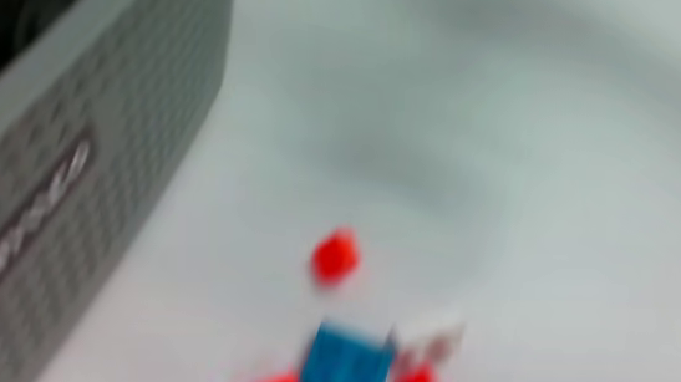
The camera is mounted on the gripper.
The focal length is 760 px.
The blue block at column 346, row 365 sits 29.7 cm from the camera.
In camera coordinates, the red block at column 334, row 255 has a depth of 32.5 cm.
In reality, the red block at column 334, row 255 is 2.5 cm wide.
